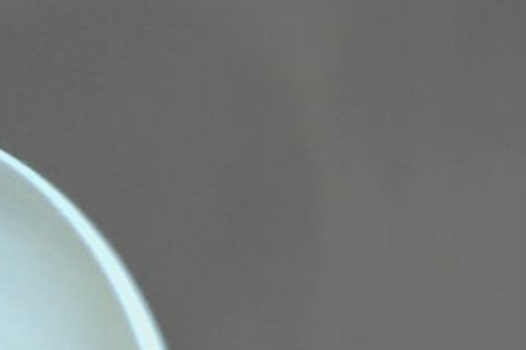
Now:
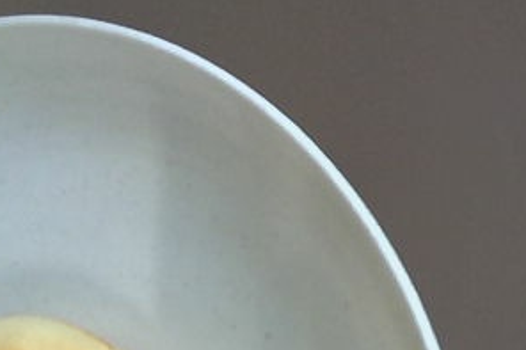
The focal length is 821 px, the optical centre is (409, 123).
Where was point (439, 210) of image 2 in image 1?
[306, 266]
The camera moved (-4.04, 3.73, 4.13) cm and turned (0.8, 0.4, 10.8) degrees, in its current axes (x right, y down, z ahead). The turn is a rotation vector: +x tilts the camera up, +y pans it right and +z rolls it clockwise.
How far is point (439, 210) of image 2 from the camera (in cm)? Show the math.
Same point in image 1: (306, 266)
Lens distortion: small
With the camera's turn undone = (306, 266) rotated by (-0.8, -0.4, -10.8) degrees = (330, 295)
Parallax in x = 330 - 439 = -109 px
Pixels from centre = 330 - 409 = -79 px
Depth = (focal length · move right - pixels from centre · move ahead) / parallax = (821 · (-4.04) - (-79) · 4.13) / (-109) = (-3316.84 - (-326.27)) / (-109) = -2990.57 / (-109) = 27.4 cm
